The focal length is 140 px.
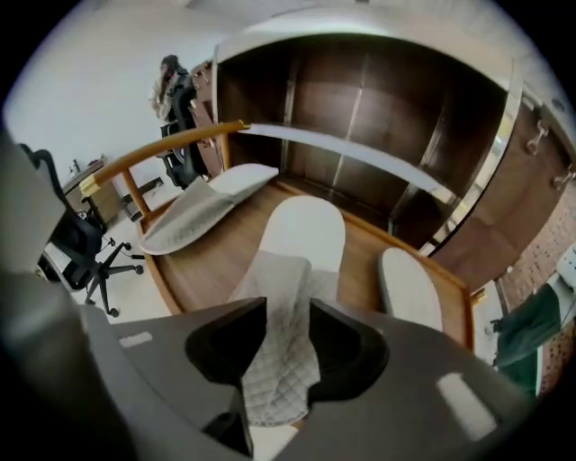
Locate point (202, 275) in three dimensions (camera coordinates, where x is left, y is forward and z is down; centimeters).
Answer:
(11.4, 15.7, 6.1)

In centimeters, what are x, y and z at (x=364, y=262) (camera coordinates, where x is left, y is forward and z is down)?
(-11.8, 19.2, 5.0)

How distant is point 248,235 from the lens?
211mm

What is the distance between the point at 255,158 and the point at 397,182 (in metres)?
0.720

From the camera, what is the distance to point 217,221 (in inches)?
8.53

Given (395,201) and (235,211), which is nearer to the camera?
(235,211)

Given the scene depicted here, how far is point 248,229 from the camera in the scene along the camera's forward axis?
0.723 feet

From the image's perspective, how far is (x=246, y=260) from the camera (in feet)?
0.593

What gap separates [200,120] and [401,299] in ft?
2.646

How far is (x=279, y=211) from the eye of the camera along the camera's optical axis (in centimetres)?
23.1

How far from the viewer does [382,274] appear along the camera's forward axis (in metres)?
0.153

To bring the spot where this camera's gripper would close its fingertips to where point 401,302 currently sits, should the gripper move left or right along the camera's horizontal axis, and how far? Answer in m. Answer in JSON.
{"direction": "right", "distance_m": 0.140}

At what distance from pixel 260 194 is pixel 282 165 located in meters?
0.676

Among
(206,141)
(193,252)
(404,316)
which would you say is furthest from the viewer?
(206,141)

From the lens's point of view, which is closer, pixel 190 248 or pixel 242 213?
pixel 190 248

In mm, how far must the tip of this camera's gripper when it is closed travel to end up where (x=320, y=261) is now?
71

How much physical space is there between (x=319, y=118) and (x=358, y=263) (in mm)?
722

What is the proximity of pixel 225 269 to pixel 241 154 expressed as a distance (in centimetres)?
59.3

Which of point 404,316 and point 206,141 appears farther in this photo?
point 206,141

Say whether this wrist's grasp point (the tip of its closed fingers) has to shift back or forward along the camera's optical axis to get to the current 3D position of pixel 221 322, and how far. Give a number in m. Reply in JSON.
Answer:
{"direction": "back", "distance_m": 0.053}

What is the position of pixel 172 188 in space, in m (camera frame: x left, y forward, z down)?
(1.421, 1.327, -0.507)

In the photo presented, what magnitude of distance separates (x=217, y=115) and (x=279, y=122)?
395 millimetres

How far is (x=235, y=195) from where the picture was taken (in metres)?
0.240

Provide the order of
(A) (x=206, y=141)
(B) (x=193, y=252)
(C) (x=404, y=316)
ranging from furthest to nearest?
(A) (x=206, y=141) → (B) (x=193, y=252) → (C) (x=404, y=316)

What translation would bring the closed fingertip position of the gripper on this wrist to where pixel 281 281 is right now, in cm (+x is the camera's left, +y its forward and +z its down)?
(0.1, 3.6, 0.3)

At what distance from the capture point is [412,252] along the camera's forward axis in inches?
8.28

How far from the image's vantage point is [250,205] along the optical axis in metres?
0.262
